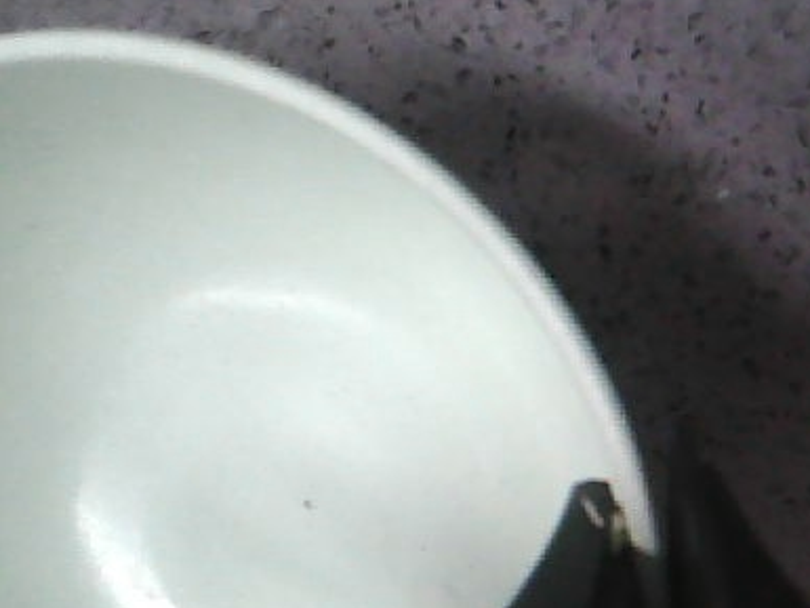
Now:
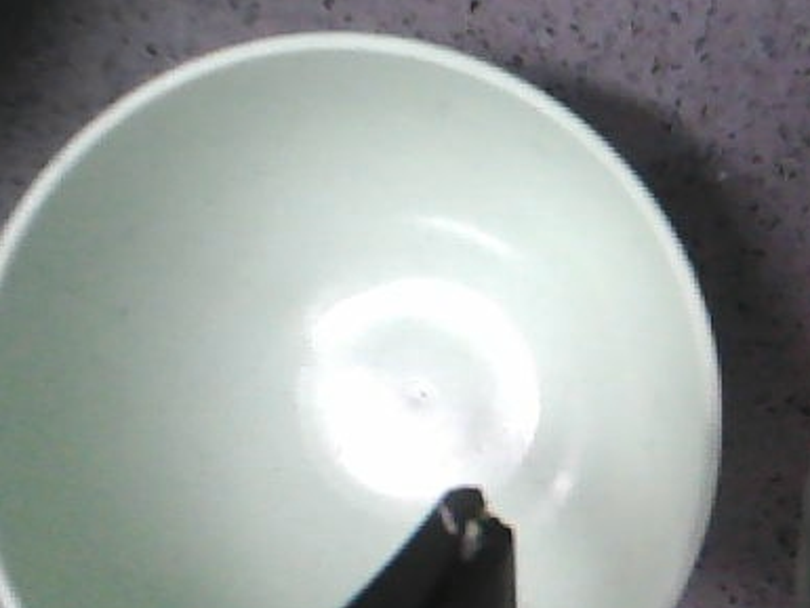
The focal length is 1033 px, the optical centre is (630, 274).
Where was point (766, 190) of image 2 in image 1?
[781, 212]
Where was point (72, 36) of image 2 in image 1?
out of view
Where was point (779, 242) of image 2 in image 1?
[797, 280]
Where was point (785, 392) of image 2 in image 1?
[806, 477]
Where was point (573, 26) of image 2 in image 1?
out of view
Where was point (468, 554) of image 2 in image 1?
on the gripper
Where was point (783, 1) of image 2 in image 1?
out of view
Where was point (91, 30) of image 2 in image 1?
out of view
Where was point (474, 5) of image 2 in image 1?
out of view
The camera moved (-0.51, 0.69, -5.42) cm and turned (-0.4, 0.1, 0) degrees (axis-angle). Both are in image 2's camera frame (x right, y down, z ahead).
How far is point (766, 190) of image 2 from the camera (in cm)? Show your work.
Same point in image 1: (781, 212)
Lens distortion: small
With the camera's turn undone = (781, 212) rotated by (0.4, -0.1, 0) degrees = (779, 205)
Disparity in y = 205 − 190 = 15 px
Pixels from centre = 205 − 274 = -69 px
Depth = (focal length × move down − pixels from centre × move ahead) ÷ disparity = (1033 × 0.69 − (-69) × (-5.42)) ÷ 15 = (712.77 − 373.98) ÷ 15 = 338.79 ÷ 15 = 22.6 cm
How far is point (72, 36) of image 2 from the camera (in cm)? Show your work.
Same point in image 1: out of view, so can't triangulate
Depth by eye ≈ 23.5 cm
